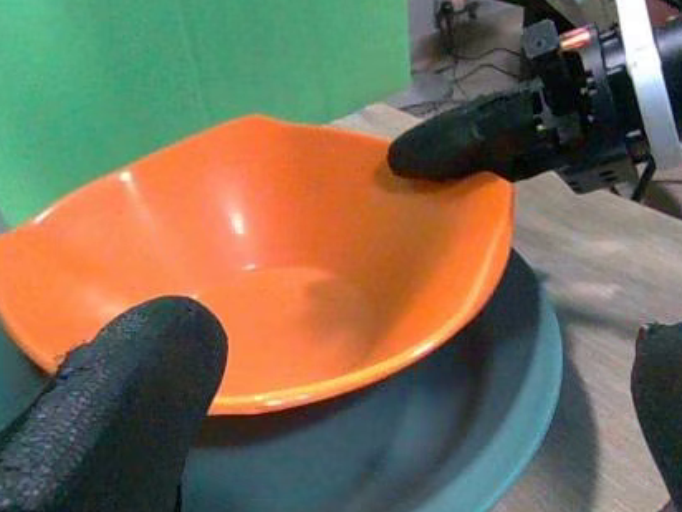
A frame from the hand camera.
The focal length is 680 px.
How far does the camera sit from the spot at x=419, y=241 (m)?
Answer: 0.291m
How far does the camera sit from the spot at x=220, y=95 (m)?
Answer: 0.465m
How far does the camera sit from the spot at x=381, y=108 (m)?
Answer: 0.541m
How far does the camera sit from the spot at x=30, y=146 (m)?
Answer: 0.401m
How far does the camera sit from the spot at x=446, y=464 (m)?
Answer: 0.233m
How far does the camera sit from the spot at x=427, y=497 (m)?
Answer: 0.220m
